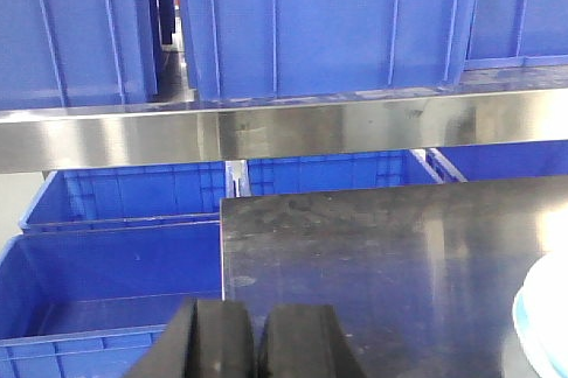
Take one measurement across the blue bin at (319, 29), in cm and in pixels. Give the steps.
Real size ~ 31.5 cm
Opposite edges: (184, 29), (469, 29)
Apparent size = 469 - 184 = 285 px
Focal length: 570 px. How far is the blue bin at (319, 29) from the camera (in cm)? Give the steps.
Distance = focal length * real size / apparent size = 570 * 31.5 / 285 = 63.0 cm
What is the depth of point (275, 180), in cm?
150.1
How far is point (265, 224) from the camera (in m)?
0.582
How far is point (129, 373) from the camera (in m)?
0.088
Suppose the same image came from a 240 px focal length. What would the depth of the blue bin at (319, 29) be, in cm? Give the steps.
Distance = focal length * real size / apparent size = 240 * 31.5 / 285 = 26.5 cm
